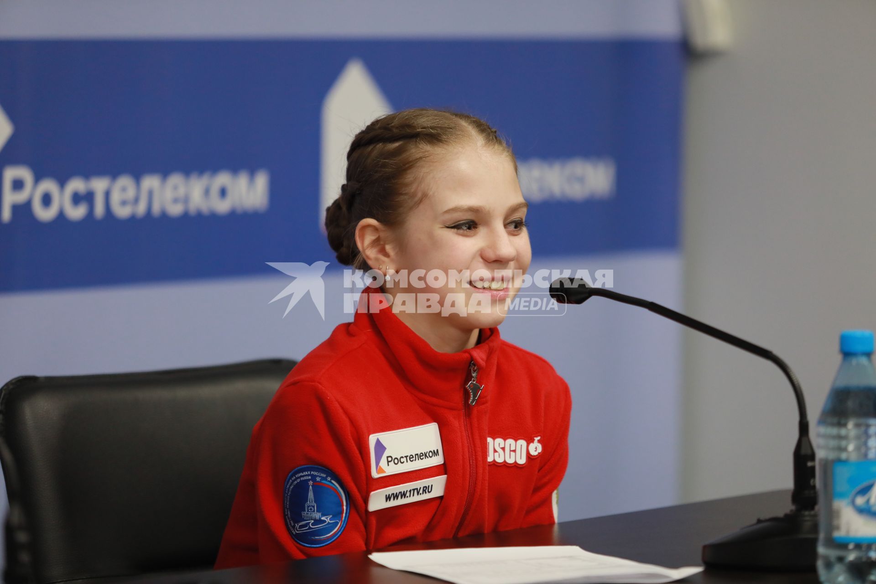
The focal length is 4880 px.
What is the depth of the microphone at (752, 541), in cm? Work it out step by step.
Edges: (554, 281), (814, 569)
True size across the view ≈ 38.3 cm
Size in the image = √((814 − 554)² + (569 − 281)²) = 388 px
Distance = focal length × true size / size in the image = 4880 × 38.3 / 388 = 481.7 cm
